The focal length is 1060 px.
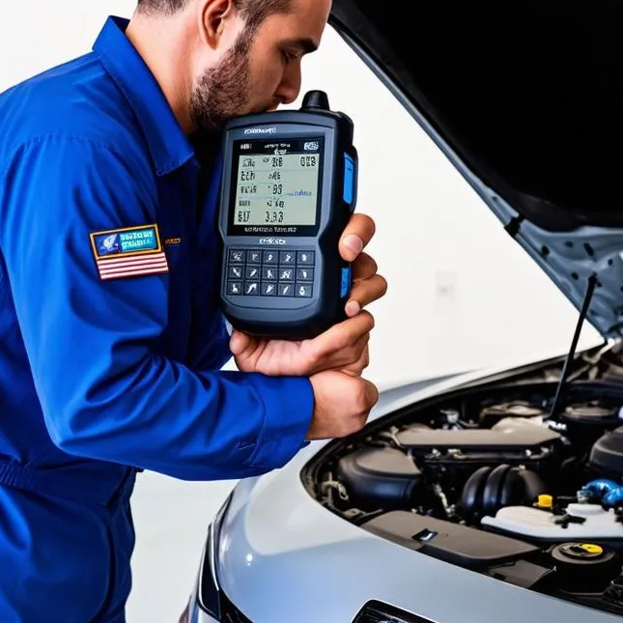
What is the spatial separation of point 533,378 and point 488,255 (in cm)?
325

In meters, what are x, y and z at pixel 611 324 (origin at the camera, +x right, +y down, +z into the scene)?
(0.70, 0.03, 2.50)

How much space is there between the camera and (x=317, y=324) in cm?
119

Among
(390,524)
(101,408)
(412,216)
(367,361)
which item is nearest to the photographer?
(101,408)

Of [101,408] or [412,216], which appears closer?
[101,408]

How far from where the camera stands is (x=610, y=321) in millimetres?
2501

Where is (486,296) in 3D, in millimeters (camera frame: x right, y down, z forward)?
(928, -82, 5658)

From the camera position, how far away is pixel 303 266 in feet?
3.93

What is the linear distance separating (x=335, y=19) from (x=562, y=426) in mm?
899

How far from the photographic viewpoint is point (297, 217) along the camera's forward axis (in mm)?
1215

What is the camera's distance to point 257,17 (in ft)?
3.82

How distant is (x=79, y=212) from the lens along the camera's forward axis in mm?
1068

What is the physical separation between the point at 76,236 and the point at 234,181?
0.26 m

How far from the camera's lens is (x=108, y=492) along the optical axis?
53.8 inches

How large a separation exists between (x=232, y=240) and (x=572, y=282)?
130cm

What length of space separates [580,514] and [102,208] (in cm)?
98

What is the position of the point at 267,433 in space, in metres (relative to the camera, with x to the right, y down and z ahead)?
(-0.05, 0.13, 1.15)

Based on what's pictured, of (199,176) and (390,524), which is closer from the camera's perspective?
(199,176)

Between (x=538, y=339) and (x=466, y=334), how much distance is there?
474 millimetres

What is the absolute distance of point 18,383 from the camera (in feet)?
4.11

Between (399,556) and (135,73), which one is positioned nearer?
(135,73)

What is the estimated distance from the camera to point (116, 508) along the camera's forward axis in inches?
55.6

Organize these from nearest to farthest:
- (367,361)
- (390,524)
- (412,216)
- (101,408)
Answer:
(101,408), (367,361), (390,524), (412,216)
